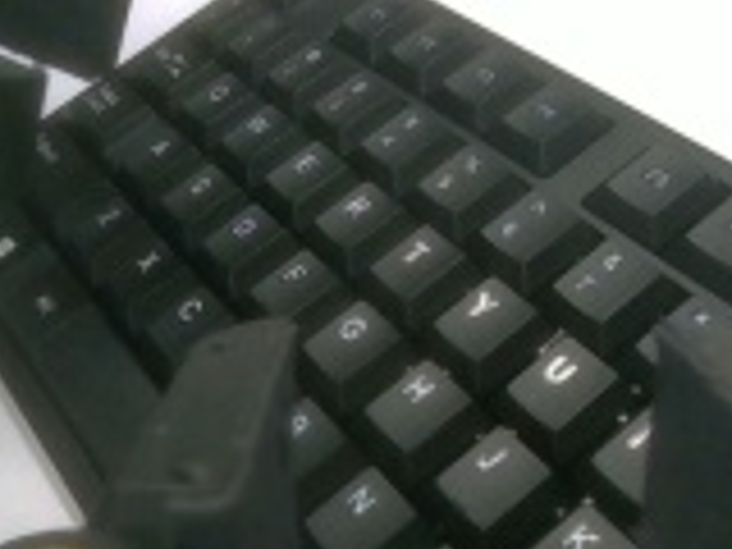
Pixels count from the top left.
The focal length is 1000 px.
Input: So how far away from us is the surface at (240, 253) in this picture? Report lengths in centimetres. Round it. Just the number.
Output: 20
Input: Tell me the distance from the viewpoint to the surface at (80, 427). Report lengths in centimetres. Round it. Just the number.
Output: 18
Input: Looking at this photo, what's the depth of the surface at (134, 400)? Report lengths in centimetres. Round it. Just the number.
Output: 18
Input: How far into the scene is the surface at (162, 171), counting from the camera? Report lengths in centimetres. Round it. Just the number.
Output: 22
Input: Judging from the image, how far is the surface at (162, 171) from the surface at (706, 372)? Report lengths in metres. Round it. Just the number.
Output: 0.16
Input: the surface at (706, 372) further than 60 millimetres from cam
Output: Yep
